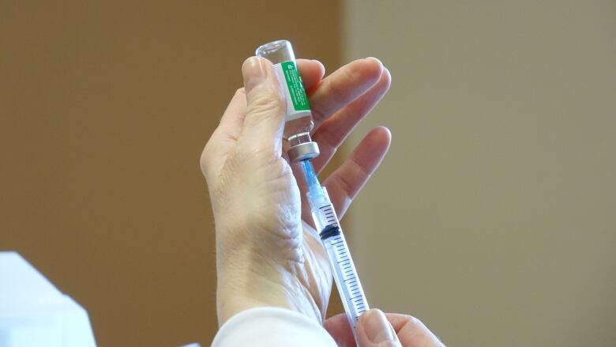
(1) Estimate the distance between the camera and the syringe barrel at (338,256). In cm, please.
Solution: 45.6
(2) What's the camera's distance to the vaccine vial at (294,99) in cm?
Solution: 44.4
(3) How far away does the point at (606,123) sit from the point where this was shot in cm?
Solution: 63.9
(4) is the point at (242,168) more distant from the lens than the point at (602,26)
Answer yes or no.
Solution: No
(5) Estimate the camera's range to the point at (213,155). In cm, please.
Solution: 44.8
